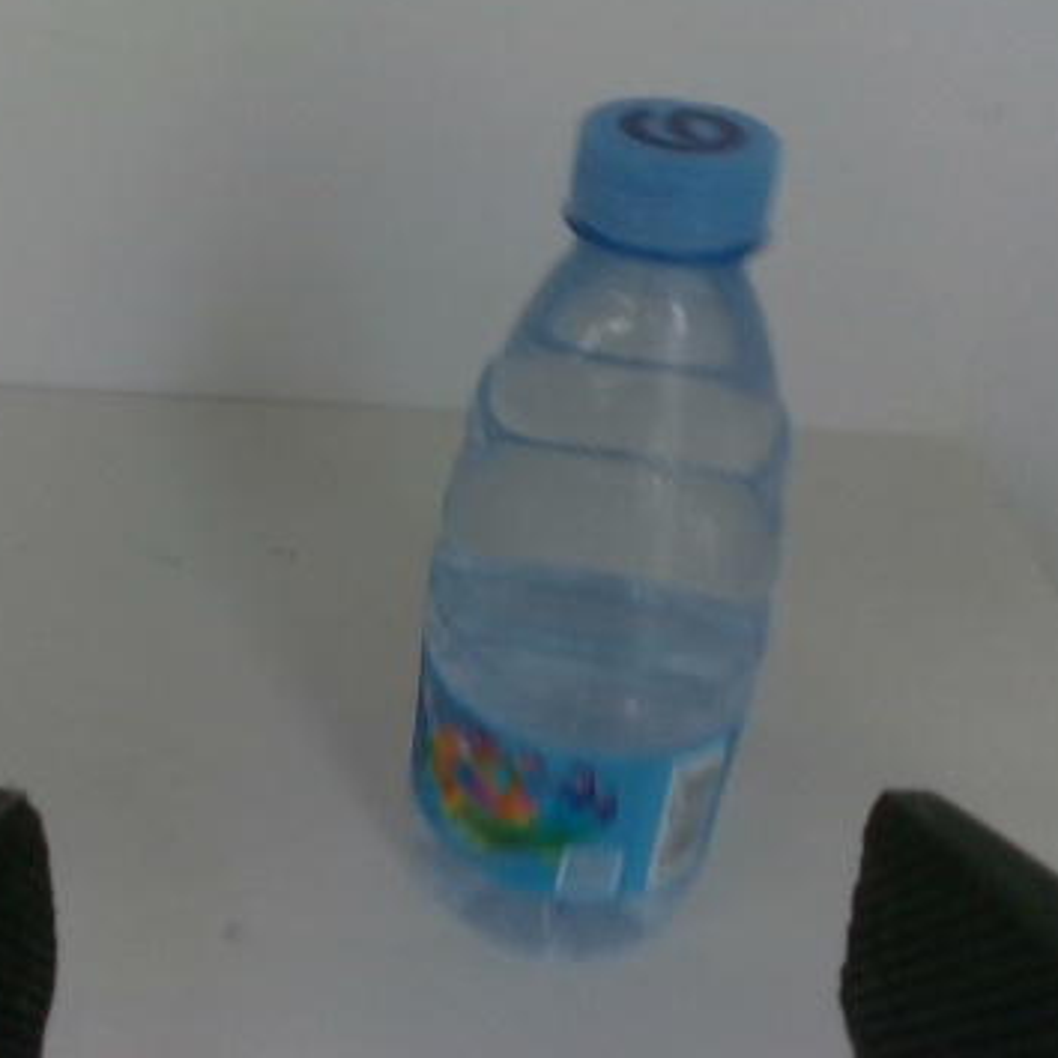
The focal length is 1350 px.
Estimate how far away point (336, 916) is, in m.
0.290
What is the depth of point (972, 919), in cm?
9.6
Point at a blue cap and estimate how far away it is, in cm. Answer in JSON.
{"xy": [673, 174], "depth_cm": 19.8}
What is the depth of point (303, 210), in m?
0.435
